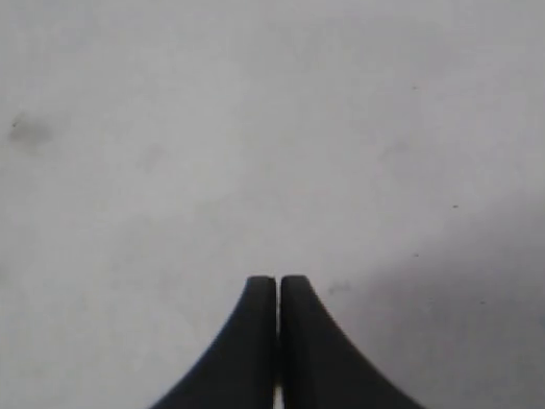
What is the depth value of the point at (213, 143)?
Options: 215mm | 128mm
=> 215mm
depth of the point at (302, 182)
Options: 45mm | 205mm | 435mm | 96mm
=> 205mm
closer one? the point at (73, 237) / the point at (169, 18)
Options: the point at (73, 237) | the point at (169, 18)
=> the point at (73, 237)
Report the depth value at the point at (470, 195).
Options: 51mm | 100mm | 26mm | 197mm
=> 197mm
